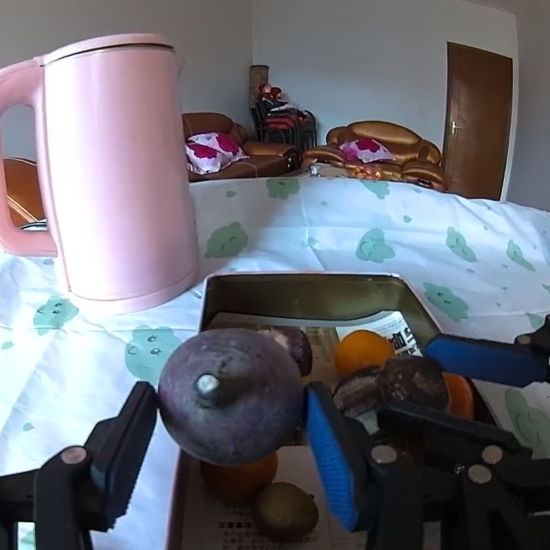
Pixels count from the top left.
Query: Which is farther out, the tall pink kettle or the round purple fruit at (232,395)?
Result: the tall pink kettle
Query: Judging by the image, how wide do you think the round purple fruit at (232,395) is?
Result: 48 mm
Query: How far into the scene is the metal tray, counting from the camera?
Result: 244 mm
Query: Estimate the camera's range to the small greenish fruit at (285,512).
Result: 117 mm
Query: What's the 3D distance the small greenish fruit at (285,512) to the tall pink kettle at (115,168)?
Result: 243 mm
